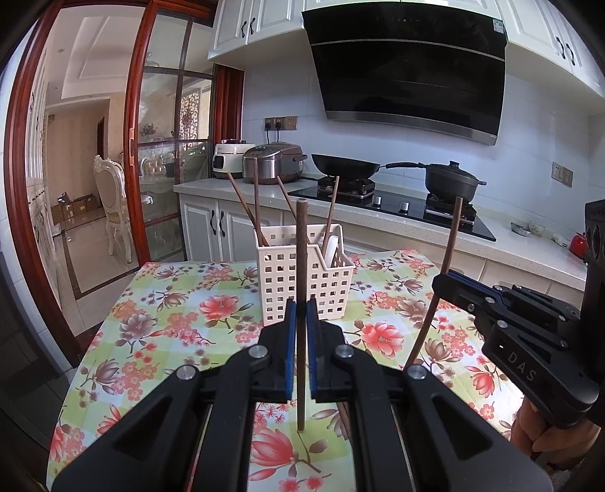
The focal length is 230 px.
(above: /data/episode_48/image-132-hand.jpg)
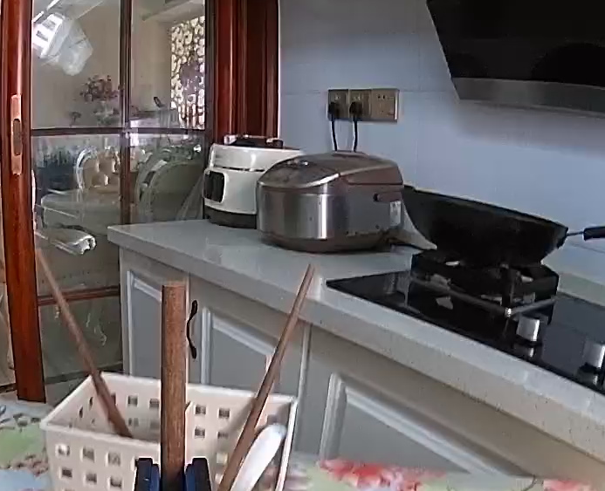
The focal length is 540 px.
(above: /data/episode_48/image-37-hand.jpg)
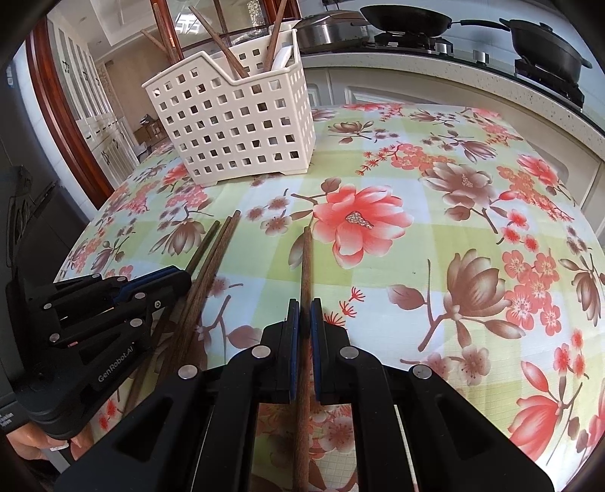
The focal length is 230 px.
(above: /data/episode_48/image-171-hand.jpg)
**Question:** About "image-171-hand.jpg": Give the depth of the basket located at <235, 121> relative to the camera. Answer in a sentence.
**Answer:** Its depth is about 188 millimeters.

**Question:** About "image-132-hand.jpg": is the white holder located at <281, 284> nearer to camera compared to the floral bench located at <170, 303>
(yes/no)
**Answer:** yes

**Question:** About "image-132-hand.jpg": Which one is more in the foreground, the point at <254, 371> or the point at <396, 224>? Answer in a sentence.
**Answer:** The point at <254, 371> is closer to the camera.

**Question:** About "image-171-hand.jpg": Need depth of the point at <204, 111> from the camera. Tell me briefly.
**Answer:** About 179 millimeters from the camera.

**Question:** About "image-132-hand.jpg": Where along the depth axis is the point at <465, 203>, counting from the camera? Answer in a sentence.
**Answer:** That's 728 millimeters.

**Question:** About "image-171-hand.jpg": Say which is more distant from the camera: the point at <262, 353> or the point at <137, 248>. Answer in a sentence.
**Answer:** I think the point at <137, 248>.

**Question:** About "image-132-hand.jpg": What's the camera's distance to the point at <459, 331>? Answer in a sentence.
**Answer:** The camera is 352 millimeters from the point at <459, 331>.

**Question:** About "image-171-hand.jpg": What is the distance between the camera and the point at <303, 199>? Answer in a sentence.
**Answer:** It's about 203 millimeters away.

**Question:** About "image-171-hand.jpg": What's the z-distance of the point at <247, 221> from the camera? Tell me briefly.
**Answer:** About 199 millimeters.

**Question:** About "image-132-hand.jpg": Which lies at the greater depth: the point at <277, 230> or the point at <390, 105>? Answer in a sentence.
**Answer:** It would be the point at <390, 105>.

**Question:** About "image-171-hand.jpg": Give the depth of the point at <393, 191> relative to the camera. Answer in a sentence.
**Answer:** I'd estimate 189 millimeters.

